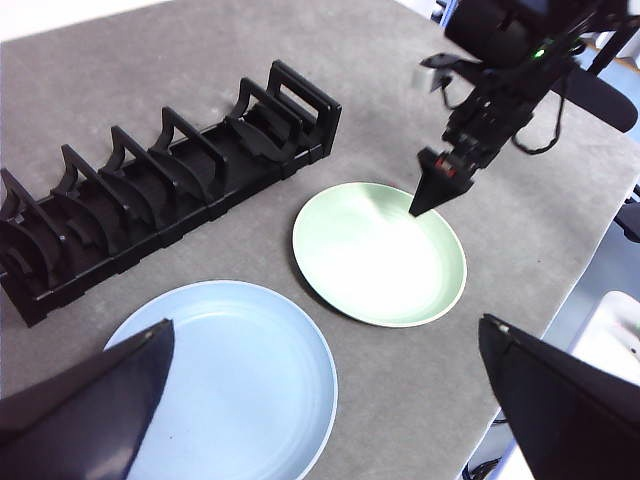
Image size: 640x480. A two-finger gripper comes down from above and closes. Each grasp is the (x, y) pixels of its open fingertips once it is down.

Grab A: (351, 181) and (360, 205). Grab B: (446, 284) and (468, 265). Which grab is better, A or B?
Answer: A

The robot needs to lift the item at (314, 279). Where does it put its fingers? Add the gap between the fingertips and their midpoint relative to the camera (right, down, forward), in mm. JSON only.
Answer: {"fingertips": [[276, 239], [321, 243]], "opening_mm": 51, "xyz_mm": [-32, 1, 512]}

